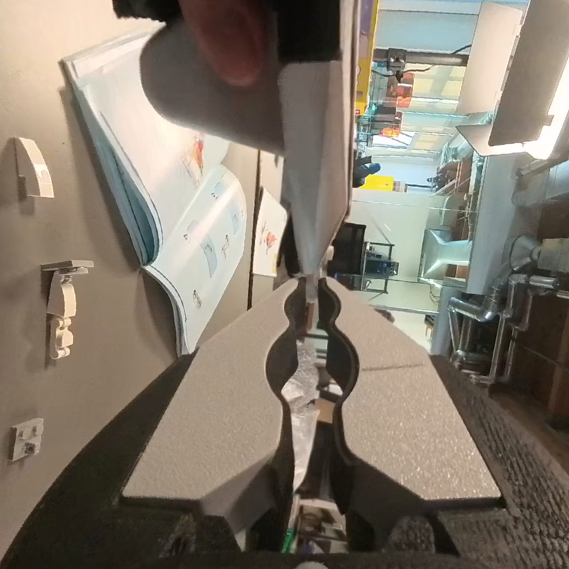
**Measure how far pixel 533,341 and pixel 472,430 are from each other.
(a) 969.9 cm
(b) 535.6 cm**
(b)

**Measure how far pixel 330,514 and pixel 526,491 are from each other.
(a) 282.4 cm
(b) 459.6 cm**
(b)

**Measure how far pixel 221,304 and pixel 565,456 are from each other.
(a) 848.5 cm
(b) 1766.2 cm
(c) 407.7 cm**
(c)

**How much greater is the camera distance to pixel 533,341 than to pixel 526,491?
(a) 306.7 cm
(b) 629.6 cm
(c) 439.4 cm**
(c)

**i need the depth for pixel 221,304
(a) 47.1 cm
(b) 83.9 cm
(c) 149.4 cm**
(a)

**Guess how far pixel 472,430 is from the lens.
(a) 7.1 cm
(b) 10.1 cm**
(a)

